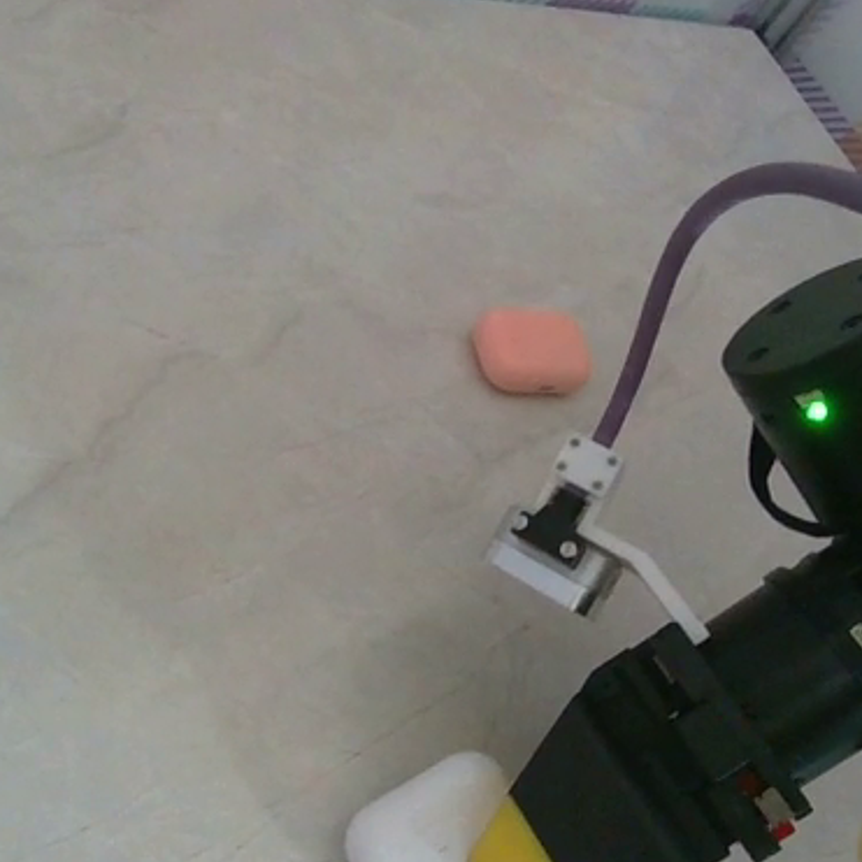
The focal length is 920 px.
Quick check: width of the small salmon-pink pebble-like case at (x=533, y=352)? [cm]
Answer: The real width of the small salmon-pink pebble-like case at (x=533, y=352) is roughly 5.9 centimetres.
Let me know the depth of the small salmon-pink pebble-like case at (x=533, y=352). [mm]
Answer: Seen from the camera, the small salmon-pink pebble-like case at (x=533, y=352) lies at a depth of 445 millimetres.
